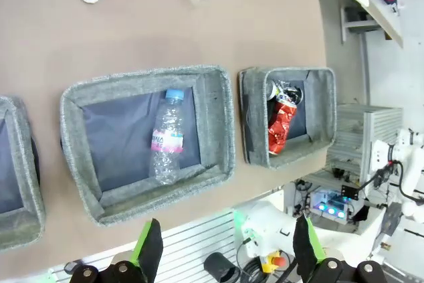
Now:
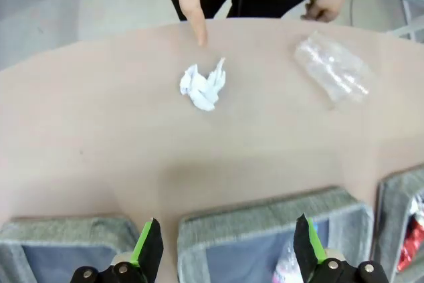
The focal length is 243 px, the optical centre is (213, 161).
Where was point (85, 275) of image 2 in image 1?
on the gripper
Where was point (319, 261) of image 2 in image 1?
on the gripper
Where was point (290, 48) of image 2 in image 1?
out of view
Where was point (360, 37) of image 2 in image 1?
out of view
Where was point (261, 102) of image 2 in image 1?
out of view
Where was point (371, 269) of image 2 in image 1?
on the gripper
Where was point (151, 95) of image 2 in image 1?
out of view
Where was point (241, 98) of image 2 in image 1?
out of view
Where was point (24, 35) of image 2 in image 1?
out of view
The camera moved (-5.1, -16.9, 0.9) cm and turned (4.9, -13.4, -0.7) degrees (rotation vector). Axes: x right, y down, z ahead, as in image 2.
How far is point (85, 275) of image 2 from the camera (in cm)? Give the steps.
Same point in image 1: it moves with the camera, so can't triangulate
Depth by eye ≈ 8.8 cm
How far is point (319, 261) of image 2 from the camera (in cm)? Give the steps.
Same point in image 1: it moves with the camera, so can't triangulate
Depth by eye ≈ 9.4 cm
